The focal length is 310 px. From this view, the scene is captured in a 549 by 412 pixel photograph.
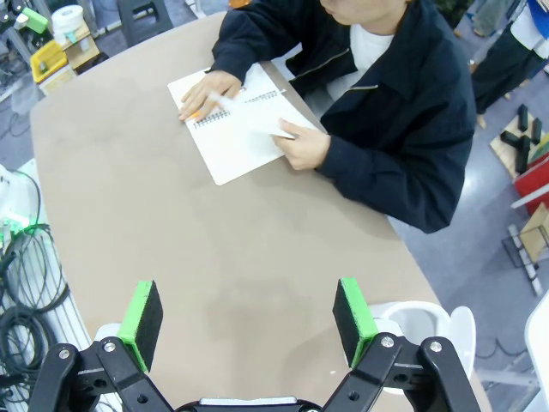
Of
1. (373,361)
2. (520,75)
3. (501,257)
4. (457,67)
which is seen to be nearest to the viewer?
(373,361)

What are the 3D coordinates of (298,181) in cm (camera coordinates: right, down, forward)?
(4.3, -5.9, 57.6)

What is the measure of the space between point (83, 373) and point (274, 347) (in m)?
0.448

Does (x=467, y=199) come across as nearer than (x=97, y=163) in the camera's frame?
No

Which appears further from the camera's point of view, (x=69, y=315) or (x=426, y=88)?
(x=69, y=315)

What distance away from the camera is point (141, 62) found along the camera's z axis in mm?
647

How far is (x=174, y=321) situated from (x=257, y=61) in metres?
0.568

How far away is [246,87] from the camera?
2.078 feet

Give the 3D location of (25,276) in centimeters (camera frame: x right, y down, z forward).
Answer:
(-64.9, 16.5, 60.8)

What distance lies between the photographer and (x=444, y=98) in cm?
44.0

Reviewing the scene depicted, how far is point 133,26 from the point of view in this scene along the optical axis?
156.9 cm

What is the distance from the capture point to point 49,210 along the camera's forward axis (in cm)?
52.6

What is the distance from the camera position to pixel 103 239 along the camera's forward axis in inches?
20.45

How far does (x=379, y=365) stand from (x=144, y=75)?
0.745 metres

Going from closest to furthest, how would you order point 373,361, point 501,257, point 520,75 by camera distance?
point 373,361
point 520,75
point 501,257

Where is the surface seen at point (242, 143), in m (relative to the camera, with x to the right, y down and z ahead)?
(-0.064, -0.135, 0.592)

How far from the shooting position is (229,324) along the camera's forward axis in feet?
1.617

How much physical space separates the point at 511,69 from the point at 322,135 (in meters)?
1.489

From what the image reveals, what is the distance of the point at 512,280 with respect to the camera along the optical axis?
1.477 m

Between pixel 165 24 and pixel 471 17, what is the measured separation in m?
2.771

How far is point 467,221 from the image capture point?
155.7cm

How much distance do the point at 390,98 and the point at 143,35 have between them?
1.877 m

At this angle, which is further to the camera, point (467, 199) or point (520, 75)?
point (467, 199)
